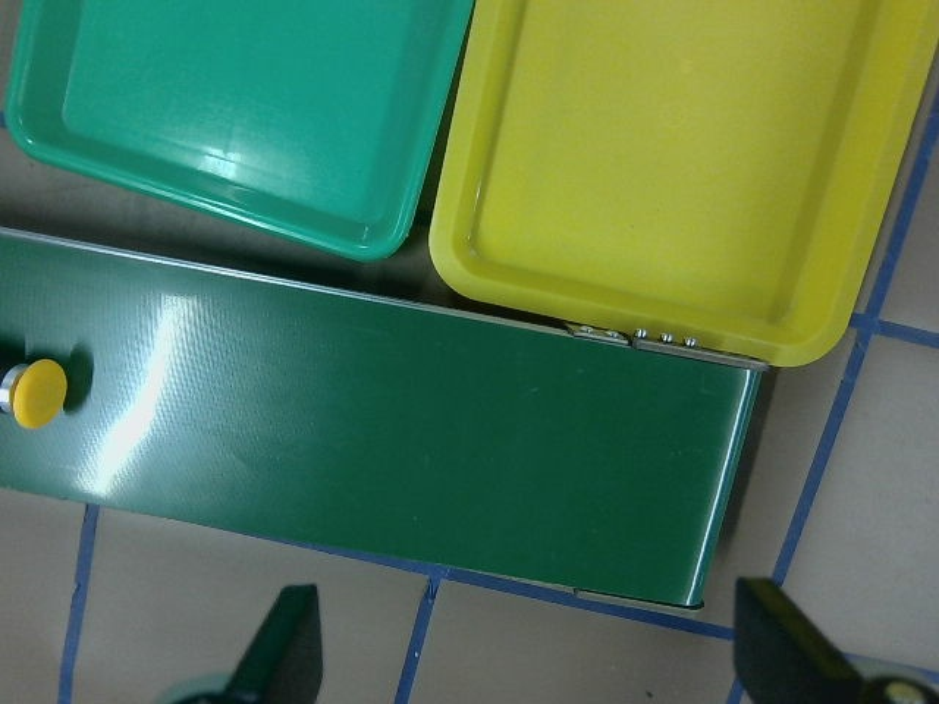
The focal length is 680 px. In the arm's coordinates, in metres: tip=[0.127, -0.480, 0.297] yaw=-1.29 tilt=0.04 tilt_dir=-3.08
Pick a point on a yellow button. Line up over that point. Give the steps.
Yellow button: at (37, 395)
Where the gripper would land: (498, 402)
Error right in the image ≈ -0.251 m
Error up in the image ≈ 0.013 m
Image right, in the arm's axes = (cos(yaw), sin(yaw)) = (cos(-1.29), sin(-1.29)) = (0.277, -0.961)
Image up, in the arm's axes = (-sin(yaw), cos(yaw)) = (0.961, 0.277)
Move = error right × image right + error up × image up = -0.251 × (0.277, -0.961) + 0.013 × (0.961, 0.277) = (-0.057, 0.245) m
Target = tip + move = (0.127, -0.480) + (-0.057, 0.245) = (0.070, -0.235) m
Distance to move = √((-0.057)² + 0.245²) = 0.252 m
Lined up already (within 0.02 m)? 0.252 ≥ 0.02, so no
